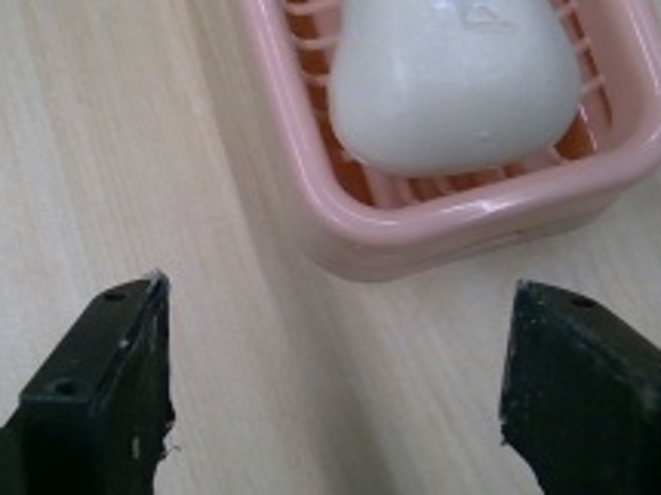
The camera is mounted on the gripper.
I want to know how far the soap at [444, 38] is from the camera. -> 13.2 centimeters
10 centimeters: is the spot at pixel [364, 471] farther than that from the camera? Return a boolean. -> true
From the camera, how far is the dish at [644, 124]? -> 14.8 centimeters
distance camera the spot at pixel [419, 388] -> 16.2 centimeters
